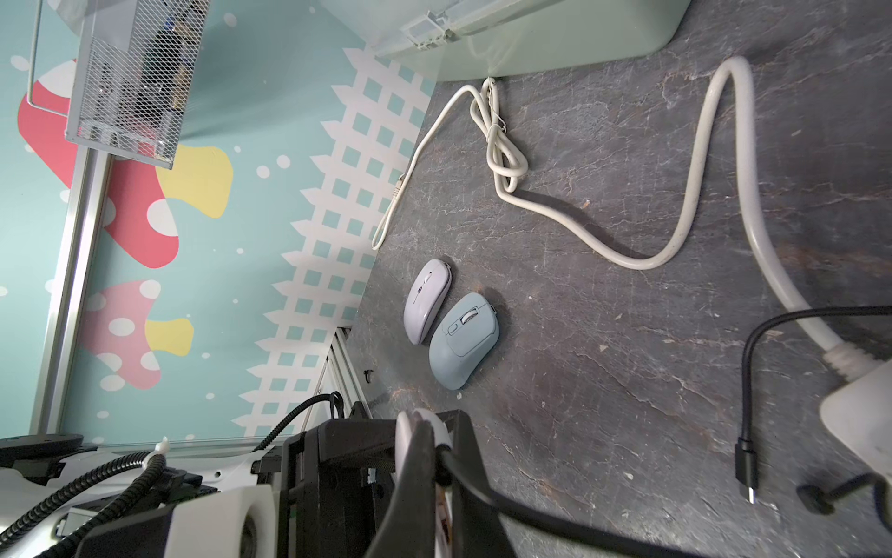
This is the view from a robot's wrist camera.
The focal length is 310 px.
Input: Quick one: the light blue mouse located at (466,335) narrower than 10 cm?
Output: yes
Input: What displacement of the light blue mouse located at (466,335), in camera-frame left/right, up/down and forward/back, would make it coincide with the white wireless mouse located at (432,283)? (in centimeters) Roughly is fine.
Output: 4 cm left / 5 cm up / 8 cm forward
